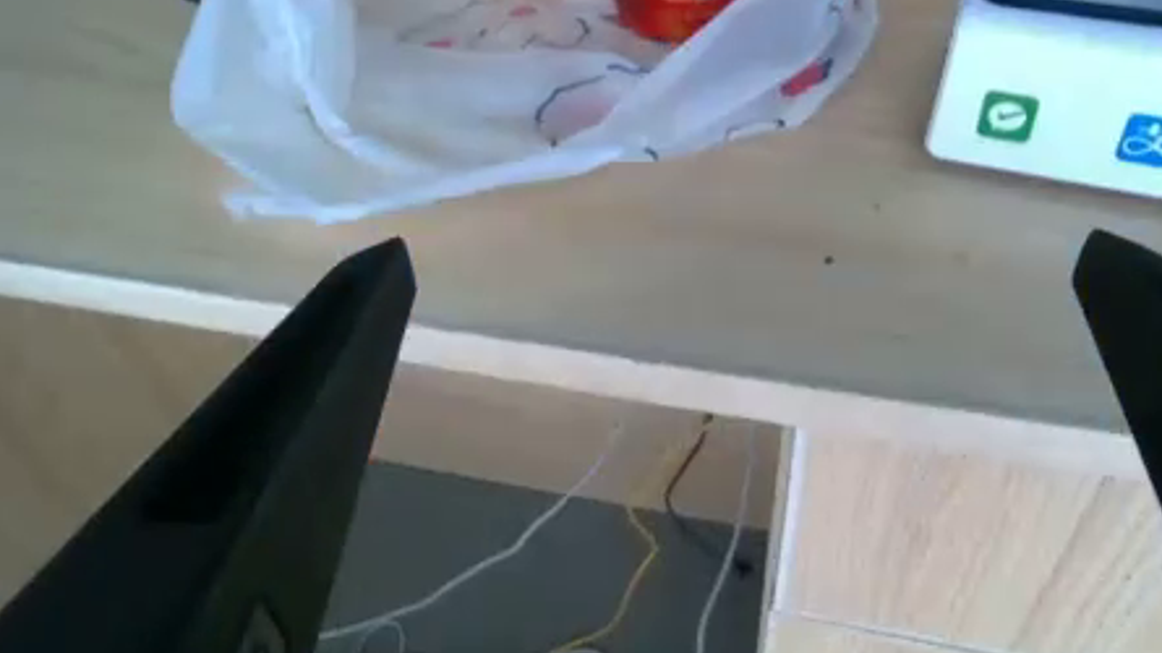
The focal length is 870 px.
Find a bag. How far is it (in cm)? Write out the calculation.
Position in the image: (379, 37)
Endpoints: (194, 24), (876, 24)
Apparent size = 876 - 194 = 682 px
Actual size ≈ 27.4 cm
Distance = focal length · actual size / apparent size = 870 · 27.4 / 682 = 35.0 cm
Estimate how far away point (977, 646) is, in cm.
37.1
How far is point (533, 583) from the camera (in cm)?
122.0
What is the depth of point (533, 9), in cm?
42.2
